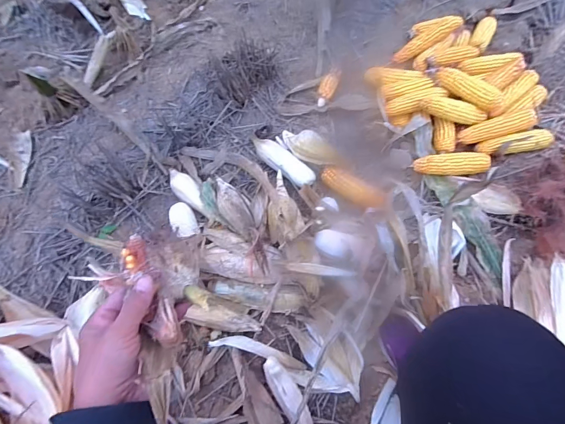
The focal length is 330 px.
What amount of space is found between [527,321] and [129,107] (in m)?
0.905

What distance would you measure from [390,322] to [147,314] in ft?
1.700

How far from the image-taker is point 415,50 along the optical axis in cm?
94.4

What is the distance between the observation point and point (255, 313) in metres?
0.730

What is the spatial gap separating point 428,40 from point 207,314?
0.929m

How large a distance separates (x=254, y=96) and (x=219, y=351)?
655mm

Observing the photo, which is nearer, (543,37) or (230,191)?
(230,191)

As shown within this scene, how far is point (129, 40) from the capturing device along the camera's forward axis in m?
0.905

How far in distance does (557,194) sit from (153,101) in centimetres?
96.2

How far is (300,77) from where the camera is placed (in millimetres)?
961

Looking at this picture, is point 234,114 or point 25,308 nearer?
point 25,308

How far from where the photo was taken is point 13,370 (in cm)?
59.1

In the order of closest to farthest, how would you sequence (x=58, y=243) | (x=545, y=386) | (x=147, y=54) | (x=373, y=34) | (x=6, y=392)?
(x=545, y=386) < (x=6, y=392) < (x=58, y=243) < (x=147, y=54) < (x=373, y=34)

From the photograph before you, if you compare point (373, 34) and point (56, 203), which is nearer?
point (56, 203)

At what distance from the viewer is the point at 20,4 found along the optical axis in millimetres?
1005

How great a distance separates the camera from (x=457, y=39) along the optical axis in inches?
38.80

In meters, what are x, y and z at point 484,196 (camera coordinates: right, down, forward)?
(0.479, -0.037, 0.788)

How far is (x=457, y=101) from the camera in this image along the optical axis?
0.829 metres

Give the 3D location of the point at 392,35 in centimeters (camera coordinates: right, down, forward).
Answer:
(34.1, -54.6, 102.9)

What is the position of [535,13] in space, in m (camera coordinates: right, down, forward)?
(0.784, -0.614, 1.031)

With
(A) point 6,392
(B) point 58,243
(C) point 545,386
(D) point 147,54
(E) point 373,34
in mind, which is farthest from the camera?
(E) point 373,34

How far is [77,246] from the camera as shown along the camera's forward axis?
756 millimetres

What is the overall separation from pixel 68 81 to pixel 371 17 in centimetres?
86.0
